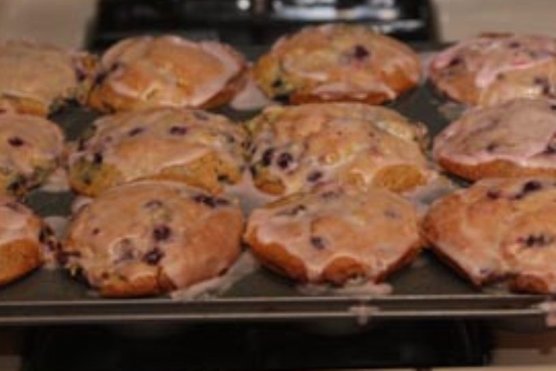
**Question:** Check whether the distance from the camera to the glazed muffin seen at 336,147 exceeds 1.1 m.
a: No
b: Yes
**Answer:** a: No

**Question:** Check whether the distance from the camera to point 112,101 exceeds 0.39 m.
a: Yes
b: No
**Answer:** a: Yes

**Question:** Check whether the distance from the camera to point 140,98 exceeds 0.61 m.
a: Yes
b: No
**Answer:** a: Yes

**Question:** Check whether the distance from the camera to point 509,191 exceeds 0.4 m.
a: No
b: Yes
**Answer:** b: Yes

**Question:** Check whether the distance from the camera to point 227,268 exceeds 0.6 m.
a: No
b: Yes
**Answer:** b: Yes

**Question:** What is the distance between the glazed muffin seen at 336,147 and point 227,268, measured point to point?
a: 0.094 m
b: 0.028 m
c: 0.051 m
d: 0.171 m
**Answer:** a: 0.094 m

